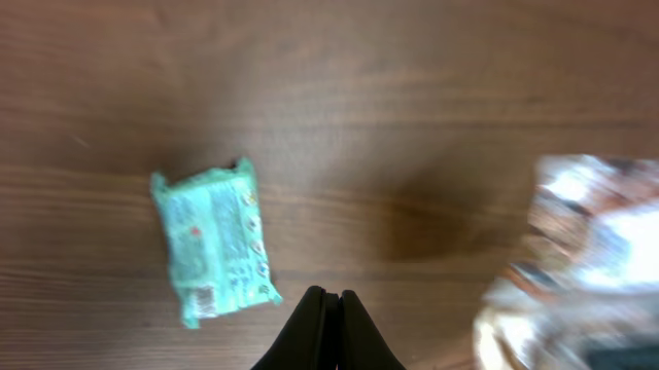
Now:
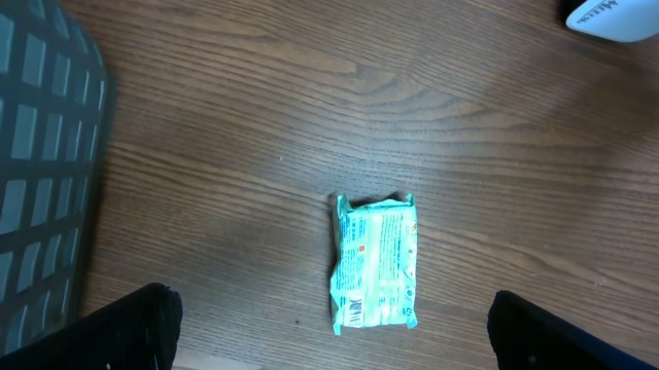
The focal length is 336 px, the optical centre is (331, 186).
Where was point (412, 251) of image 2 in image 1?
[255, 223]
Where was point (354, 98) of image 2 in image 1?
[161, 54]
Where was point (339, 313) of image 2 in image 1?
[186, 307]
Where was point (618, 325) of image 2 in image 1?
[494, 254]
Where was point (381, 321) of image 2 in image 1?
[238, 304]
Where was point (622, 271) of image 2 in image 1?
[492, 202]
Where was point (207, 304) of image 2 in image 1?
[20, 331]
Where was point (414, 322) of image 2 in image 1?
[278, 297]
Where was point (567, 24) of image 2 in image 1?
out of view
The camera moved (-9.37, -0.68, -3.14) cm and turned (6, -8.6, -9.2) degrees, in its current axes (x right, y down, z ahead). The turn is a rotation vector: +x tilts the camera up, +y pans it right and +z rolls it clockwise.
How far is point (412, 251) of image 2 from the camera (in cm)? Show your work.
Match in image 1: (255, 223)
Lens distortion: small
Without the rotation = (255, 223) rotated by (-6, 8.6, 9.2) degrees = (298, 249)
Parallax in x = 298 - 412 = -114 px
Pixels from centre = 298 - 331 = -33 px
Depth = (focal length × move right - pixels from centre × move ahead) / parallax = (336 × (-9.37) - (-33) × (-3.14)) / (-114) = (-3148.32 - 103.62) / (-114) = -3251.94 / (-114) = 28.5 cm
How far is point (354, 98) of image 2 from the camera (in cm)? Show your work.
Match in image 1: (161, 54)
Lens distortion: small
Without the rotation = (161, 54) rotated by (-6, 8.6, 9.2) degrees = (243, 80)
Parallax in x = 243 - 354 = -111 px
Pixels from centre = 243 - 331 = -88 px
Depth = (focal length × move right - pixels from centre × move ahead) / parallax = (336 × (-9.37) - (-88) × (-3.14)) / (-111) = (-3148.32 - 276.32) / (-111) = -3424.64 / (-111) = 30.9 cm
